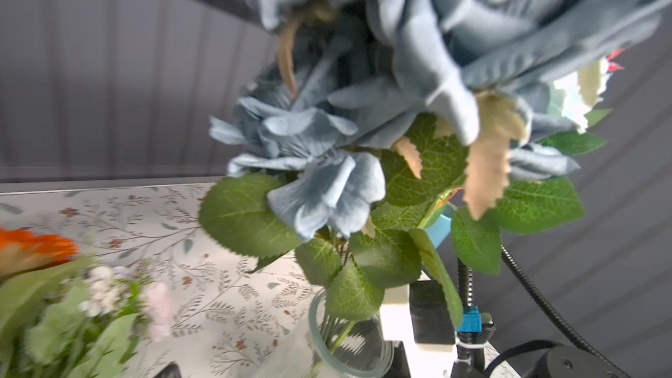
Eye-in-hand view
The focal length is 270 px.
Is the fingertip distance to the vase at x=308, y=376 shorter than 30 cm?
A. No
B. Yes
B

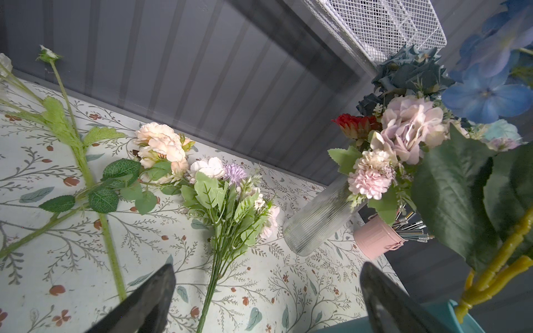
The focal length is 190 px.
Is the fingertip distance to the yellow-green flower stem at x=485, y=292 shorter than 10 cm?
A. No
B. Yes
A

